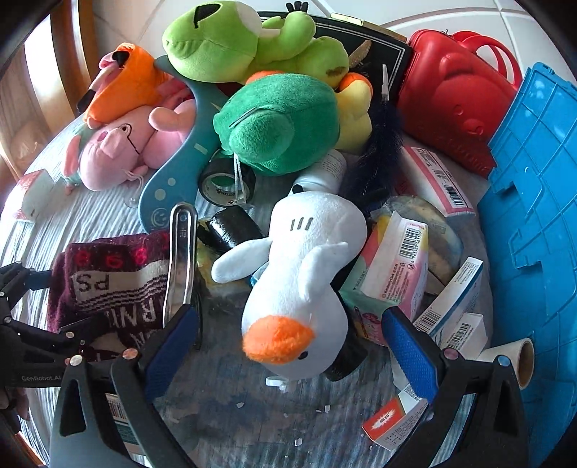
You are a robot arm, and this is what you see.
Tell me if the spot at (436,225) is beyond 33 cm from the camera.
No.
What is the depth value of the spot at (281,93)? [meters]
The depth is 0.130 m.
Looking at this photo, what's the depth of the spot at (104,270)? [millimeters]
Looks like 137 mm.
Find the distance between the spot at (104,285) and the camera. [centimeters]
13.0 cm from the camera.
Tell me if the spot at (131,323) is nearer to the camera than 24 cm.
Yes.
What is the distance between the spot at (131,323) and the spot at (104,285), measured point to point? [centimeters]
Estimated: 4.0 cm.
